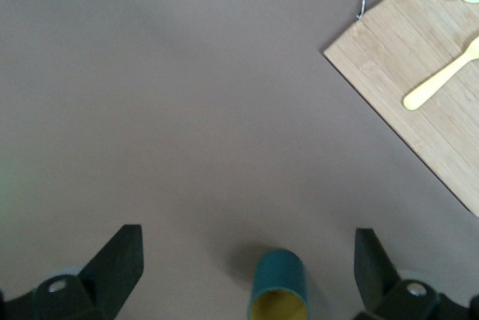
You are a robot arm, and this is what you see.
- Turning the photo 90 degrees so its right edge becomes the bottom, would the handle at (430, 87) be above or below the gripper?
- below
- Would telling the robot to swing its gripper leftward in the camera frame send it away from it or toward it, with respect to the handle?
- away from it
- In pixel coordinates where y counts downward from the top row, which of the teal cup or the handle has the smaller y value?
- the handle
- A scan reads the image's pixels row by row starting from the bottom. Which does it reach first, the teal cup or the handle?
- the teal cup
